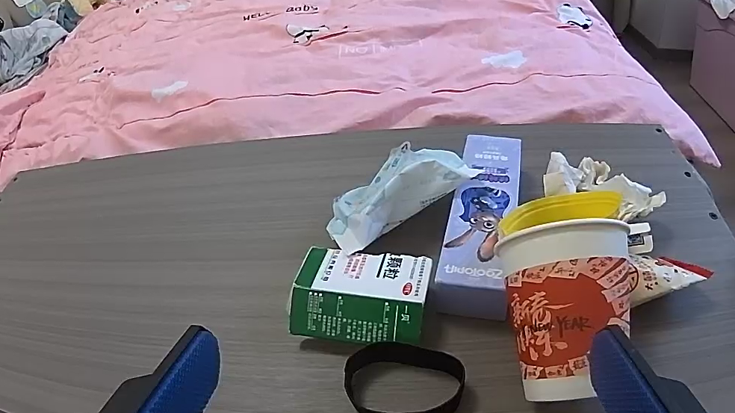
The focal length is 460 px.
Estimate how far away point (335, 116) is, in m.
0.615
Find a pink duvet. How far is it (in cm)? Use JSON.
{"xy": [328, 42], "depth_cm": 81.3}
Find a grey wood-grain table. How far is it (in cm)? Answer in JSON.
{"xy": [119, 273], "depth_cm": 31.6}
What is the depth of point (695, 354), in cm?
23.1
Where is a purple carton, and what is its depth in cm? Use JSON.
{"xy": [481, 228], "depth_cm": 28.2}
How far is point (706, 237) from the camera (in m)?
0.298
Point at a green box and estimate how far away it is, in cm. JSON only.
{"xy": [361, 299], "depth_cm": 25.4}
